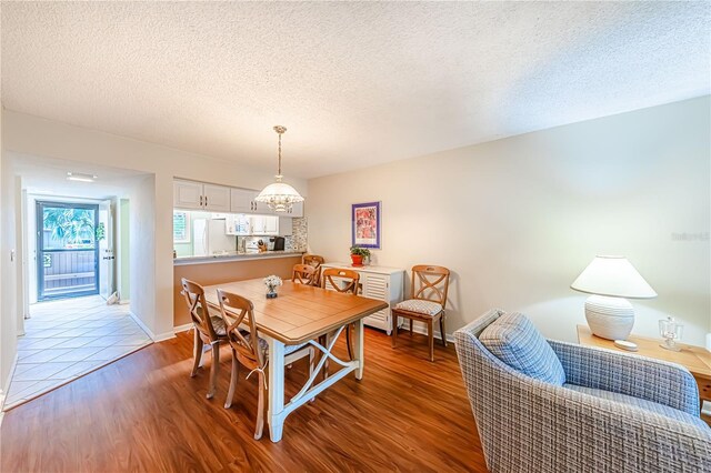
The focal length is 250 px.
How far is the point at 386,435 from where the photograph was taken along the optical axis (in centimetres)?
168

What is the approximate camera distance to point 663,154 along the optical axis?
6.78 feet

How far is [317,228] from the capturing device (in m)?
4.73

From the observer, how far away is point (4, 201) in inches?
81.0

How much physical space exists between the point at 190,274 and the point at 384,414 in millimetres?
2984

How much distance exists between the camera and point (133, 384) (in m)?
2.19

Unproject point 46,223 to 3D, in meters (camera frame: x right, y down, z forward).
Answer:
(-5.70, -0.24, 4.68)

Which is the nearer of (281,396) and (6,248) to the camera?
(281,396)

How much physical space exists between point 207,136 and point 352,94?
5.82 ft

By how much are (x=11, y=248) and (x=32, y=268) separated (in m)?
3.29

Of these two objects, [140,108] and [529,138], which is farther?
[529,138]

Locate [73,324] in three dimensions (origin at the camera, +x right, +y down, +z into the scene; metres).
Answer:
(-3.93, 1.23, 3.55)

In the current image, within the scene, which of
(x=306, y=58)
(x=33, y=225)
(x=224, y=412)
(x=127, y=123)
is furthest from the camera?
(x=33, y=225)

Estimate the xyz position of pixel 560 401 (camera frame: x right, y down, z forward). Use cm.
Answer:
(87, 70, 108)

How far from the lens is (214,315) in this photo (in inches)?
93.6

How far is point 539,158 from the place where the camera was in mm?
2604

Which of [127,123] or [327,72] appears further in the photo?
[127,123]

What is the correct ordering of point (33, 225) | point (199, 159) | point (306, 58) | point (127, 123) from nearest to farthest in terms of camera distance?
point (306, 58)
point (127, 123)
point (199, 159)
point (33, 225)

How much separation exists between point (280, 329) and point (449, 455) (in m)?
1.28

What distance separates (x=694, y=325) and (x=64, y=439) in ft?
14.8

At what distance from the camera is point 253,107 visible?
2.10 meters

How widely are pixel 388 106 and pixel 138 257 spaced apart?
151 inches

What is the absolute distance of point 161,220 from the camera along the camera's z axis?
3.08 m
